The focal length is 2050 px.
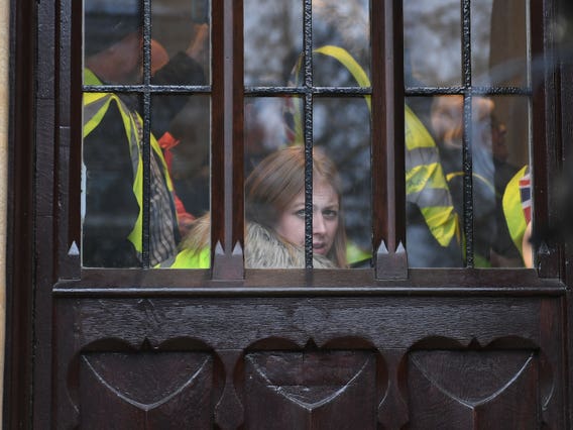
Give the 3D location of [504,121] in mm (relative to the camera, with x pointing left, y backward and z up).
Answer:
(-660, -6188, 282)

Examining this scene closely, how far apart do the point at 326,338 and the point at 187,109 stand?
86 centimetres

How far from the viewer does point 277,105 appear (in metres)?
6.13

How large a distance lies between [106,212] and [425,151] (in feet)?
3.22

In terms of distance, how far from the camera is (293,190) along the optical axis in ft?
19.9

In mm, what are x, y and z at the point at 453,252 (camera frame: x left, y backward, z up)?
(-494, -6064, -112)

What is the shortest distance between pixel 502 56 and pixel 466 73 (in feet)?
0.57

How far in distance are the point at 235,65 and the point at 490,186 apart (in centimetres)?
85

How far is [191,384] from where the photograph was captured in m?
5.69

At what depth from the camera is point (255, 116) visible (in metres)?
6.12

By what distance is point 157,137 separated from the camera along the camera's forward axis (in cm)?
607

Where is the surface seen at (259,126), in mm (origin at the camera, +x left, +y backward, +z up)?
(80, -6106, 263)

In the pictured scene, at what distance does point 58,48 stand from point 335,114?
85cm

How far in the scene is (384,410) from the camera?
18.5 feet

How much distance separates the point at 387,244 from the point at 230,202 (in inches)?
18.4

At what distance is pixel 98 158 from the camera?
6.03 metres

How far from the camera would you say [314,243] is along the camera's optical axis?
602 cm

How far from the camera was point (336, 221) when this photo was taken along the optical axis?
6062mm
